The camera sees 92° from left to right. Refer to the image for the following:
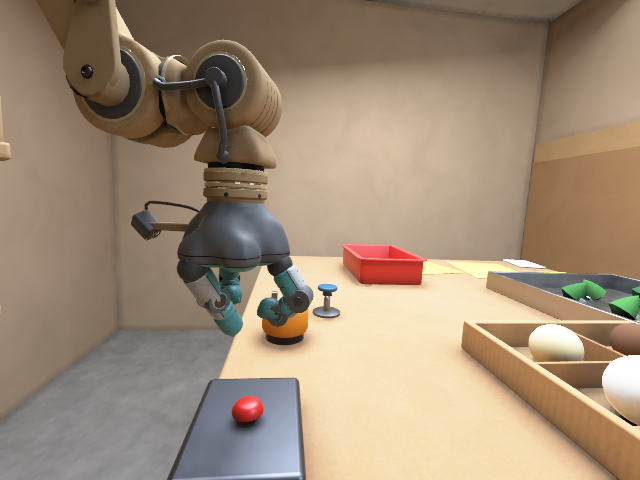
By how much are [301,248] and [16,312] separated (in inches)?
65.35

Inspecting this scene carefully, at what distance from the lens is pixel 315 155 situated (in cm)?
238.3

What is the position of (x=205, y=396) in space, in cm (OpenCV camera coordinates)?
(-13.7, 18.7, 36.7)

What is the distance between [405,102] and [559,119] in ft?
3.801

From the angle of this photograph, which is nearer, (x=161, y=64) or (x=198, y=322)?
(x=161, y=64)

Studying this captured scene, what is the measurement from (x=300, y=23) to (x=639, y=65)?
2.142m

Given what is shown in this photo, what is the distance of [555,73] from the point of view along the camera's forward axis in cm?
237.8

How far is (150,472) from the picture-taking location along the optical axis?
46.13 inches

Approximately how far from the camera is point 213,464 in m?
0.273

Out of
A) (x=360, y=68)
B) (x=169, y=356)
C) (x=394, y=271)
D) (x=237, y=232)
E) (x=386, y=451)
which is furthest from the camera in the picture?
(x=360, y=68)

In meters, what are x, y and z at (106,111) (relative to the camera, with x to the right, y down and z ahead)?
(-0.186, -0.112, 0.269)

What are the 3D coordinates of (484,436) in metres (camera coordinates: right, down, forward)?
(0.196, 0.234, 0.366)

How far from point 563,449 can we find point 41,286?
2.155 meters

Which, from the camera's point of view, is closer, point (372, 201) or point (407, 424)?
point (407, 424)

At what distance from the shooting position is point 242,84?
0.817ft

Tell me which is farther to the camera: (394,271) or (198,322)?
(198,322)

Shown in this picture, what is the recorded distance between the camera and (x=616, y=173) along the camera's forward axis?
1.887 m

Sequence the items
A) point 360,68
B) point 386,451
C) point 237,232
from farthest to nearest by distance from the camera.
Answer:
point 360,68 → point 386,451 → point 237,232

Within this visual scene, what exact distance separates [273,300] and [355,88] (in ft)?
7.892

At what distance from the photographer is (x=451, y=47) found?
94.21 inches

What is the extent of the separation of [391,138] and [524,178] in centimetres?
120.3

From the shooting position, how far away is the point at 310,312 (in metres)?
0.752

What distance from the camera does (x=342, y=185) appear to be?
95.84 inches
